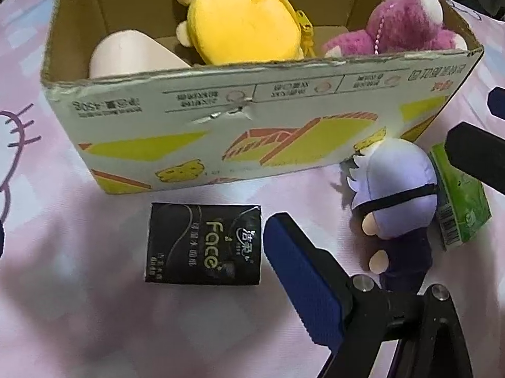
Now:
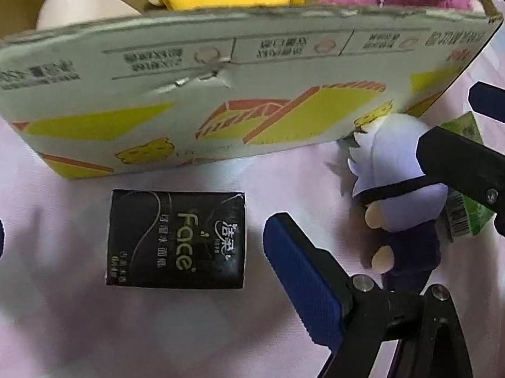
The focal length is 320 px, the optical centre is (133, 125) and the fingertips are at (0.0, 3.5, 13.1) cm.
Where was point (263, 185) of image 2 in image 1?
[276, 200]
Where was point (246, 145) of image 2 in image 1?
[262, 166]
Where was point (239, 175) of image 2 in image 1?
[256, 191]
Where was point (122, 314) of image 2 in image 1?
[156, 308]
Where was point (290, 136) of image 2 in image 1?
[298, 159]
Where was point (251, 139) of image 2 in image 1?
[267, 161]
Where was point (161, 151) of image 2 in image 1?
[193, 171]
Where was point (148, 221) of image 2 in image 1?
[181, 229]
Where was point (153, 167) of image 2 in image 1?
[185, 185]
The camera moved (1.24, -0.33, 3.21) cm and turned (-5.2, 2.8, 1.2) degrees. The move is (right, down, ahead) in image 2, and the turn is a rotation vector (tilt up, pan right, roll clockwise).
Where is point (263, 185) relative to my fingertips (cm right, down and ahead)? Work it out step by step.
Same point in image 1: (276, 200)
Lens distortion: too large to triangulate
Depth ~ 15.9 cm
Right of the camera ~ 6.9 cm
Down from the camera ~ 3.3 cm
Offset = (right, down, depth) - fingertips = (6.9, 3.3, 15.9) - (0.0, 3.5, 13.1) = (6.9, -0.2, 2.8) cm
Would the fingertips close on that exact spot? no
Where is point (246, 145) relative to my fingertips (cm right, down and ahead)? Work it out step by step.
Same point in image 1: (262, 166)
Lens distortion: too large to triangulate
Depth ~ 15.1 cm
Right of the camera ~ 5.5 cm
Down from the camera ~ 1.0 cm
Offset = (right, down, depth) - fingertips = (5.5, 1.0, 15.1) - (0.0, 3.5, 13.1) = (5.5, -2.5, 2.0) cm
Would the fingertips close on that exact spot? no
